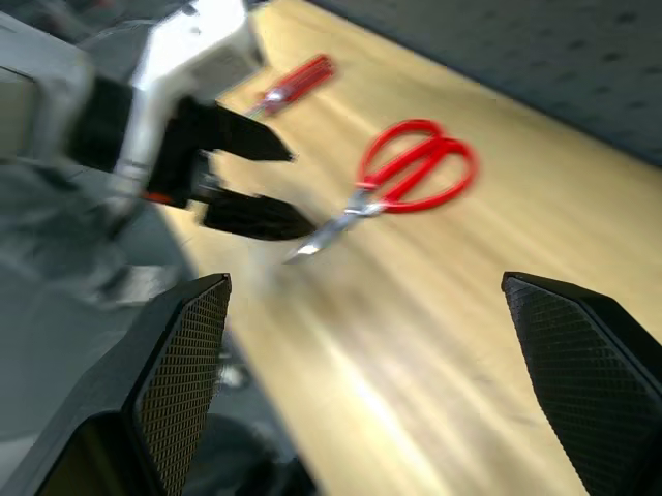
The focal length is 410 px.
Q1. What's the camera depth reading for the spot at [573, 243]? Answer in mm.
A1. 260 millimeters

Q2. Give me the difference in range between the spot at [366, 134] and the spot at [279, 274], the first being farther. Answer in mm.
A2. 57 millimeters

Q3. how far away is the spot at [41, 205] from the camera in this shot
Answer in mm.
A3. 943 millimeters

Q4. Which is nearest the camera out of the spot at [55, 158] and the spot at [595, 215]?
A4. the spot at [55, 158]

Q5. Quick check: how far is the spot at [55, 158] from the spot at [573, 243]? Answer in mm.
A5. 299 millimeters

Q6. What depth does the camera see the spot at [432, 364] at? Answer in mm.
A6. 245 millimeters

